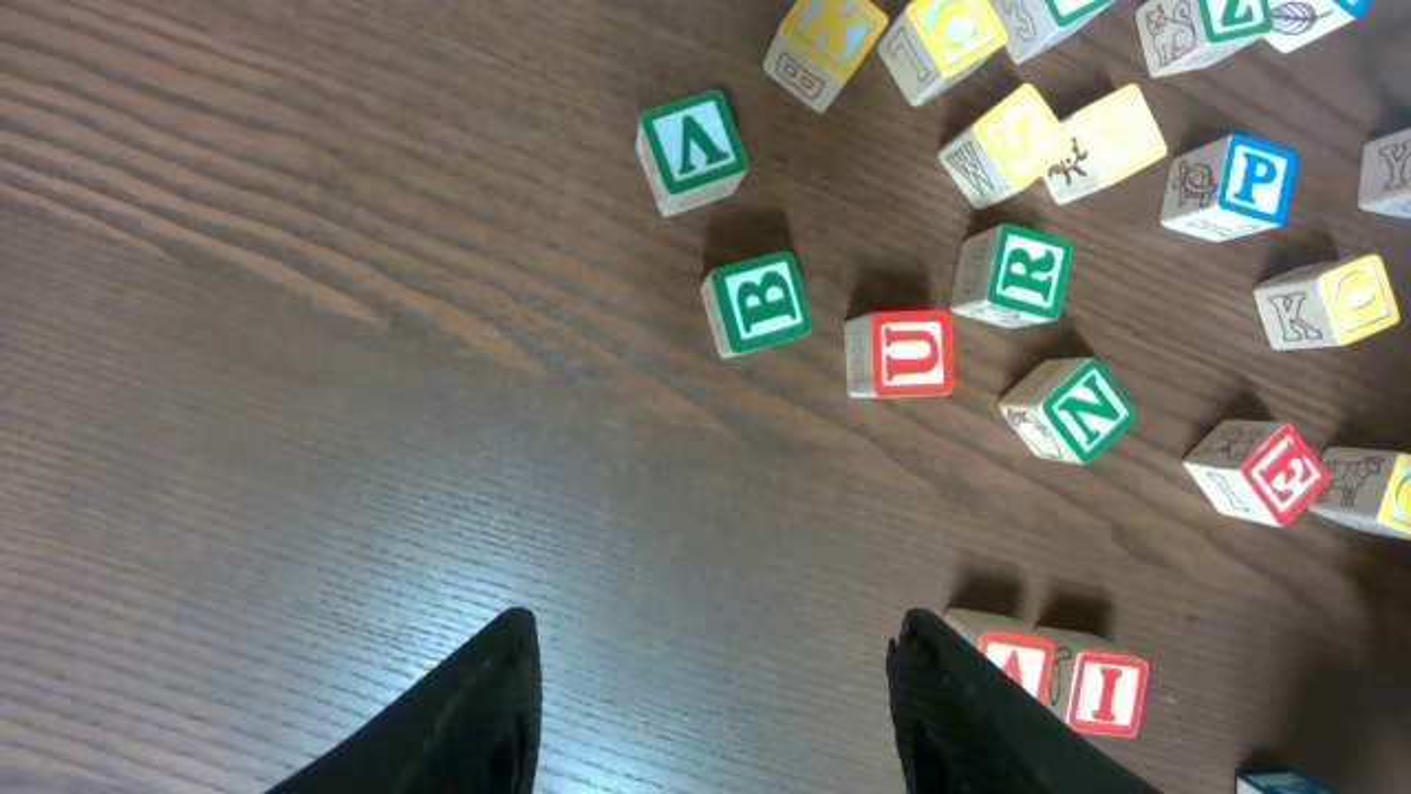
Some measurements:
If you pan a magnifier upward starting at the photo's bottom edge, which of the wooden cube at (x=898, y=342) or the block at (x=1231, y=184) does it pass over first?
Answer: The wooden cube
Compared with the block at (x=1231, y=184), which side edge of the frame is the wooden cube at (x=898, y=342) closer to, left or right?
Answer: Left
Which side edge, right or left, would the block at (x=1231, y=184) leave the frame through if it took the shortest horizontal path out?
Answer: Right
